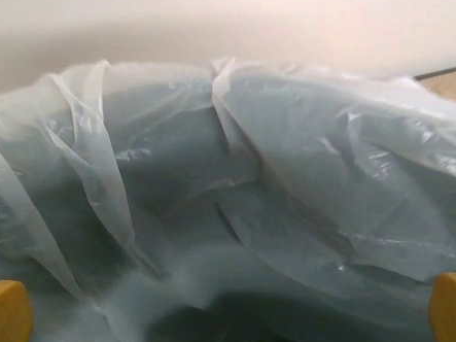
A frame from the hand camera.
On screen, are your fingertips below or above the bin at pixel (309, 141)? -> The fingertips appear below the bin at pixel (309, 141) in the frame.
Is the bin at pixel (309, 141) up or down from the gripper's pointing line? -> The gripper should go up.
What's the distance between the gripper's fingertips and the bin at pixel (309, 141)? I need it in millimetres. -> About 52 millimetres straight-line.
